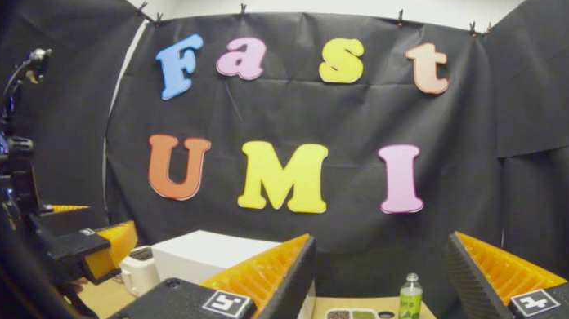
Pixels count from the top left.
distance camera to the microwave oven located at 206,258 - 0.645m.
depth reading for the green bottle located at 409,302 - 0.538m.
pixel 267,126 depth estimate - 1.044m.
pixel 356,129 camera range - 0.965m.
pixel 205,86 z-depth - 1.091m.
depth at pixel 504,41 - 0.724m.
pixel 326,49 vs pixel 346,261 depth delta - 0.160m.
pixel 399,68 observed depth - 0.959m.
